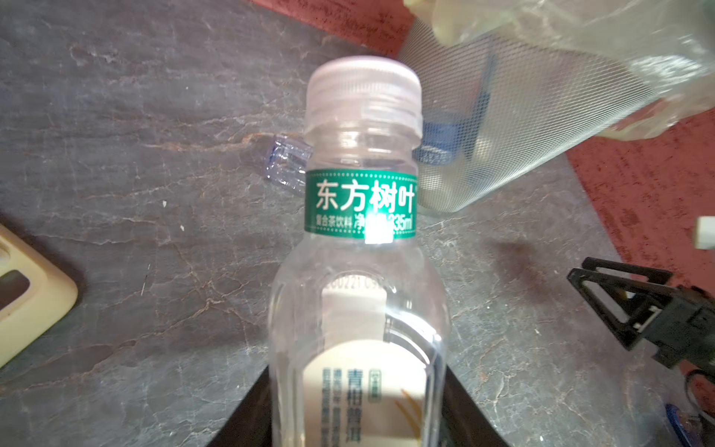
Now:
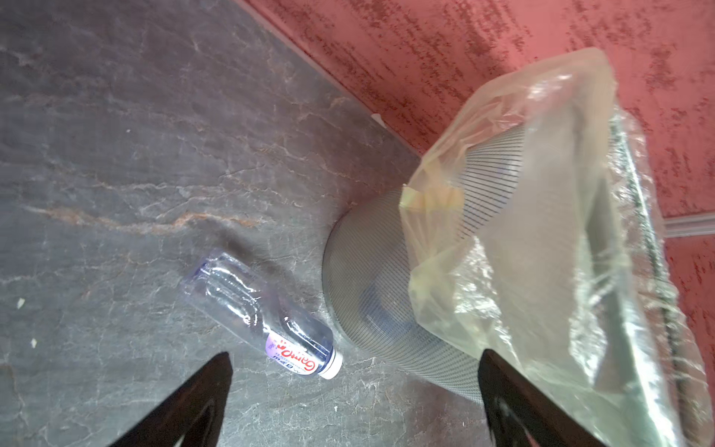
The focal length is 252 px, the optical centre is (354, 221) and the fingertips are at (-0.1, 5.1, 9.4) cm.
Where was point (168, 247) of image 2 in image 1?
[244, 158]
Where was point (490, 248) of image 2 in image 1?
out of view
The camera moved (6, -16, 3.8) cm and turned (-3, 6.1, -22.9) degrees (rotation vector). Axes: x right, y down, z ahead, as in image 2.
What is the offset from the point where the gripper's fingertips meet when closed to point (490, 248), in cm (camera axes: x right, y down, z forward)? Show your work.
Same point in image 1: out of view, so can't triangulate
Depth ~ 12.9 cm
Right of the camera = (x - centre x) * depth / focal length = (490 - 354) * 12.9 / 252 = 7.0 cm
Down from the camera = (y - centre y) * depth / focal length = (248 - 221) * 12.9 / 252 = 1.4 cm
From the fingertips = (right, down, depth) - fingertips = (7.0, 1.4, 12.9) - (-0.1, 5.1, 9.4) = (7.1, -3.7, 3.5) cm
If I closed now, would that point be between the fingertips? no
